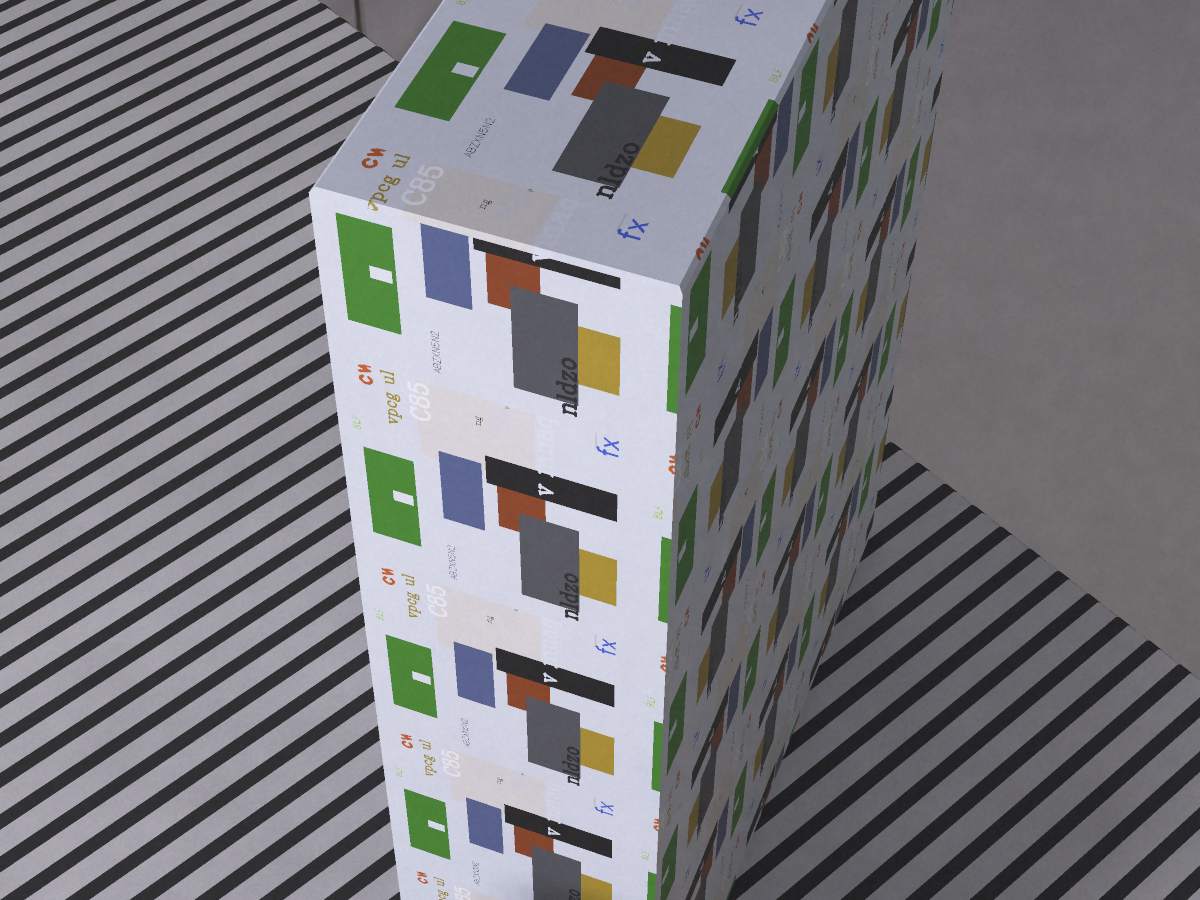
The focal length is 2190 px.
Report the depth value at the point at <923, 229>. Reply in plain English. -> Close to 1.7 m.
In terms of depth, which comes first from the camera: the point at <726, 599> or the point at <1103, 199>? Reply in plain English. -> The point at <726, 599>, it seems.
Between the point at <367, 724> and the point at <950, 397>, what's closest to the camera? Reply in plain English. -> Closer: the point at <367, 724>
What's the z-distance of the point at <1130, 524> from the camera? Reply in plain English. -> The camera is 1.5 m from the point at <1130, 524>.
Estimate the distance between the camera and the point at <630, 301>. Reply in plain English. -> Roughly 0.3 m.
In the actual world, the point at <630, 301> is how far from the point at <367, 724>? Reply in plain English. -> Roughly 0.3 m in a straight line.
